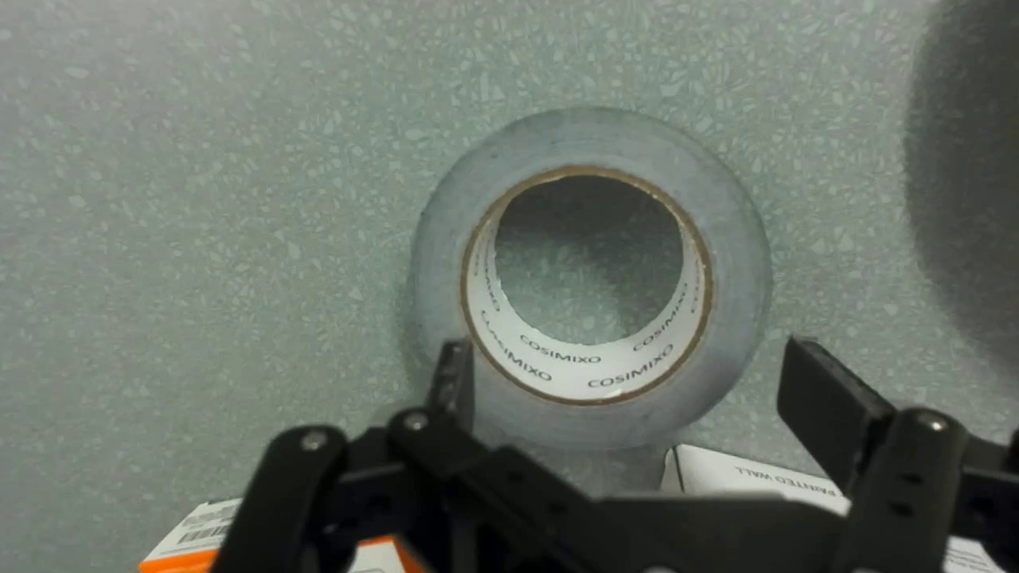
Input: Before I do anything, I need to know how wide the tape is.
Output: 11.6 cm
